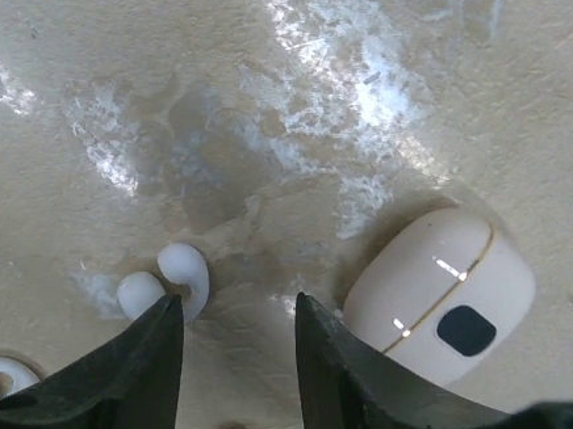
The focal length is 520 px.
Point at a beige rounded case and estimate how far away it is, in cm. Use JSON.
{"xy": [440, 295], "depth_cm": 14.2}
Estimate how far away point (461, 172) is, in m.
0.154
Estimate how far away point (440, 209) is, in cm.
15.8
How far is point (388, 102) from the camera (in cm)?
14.6
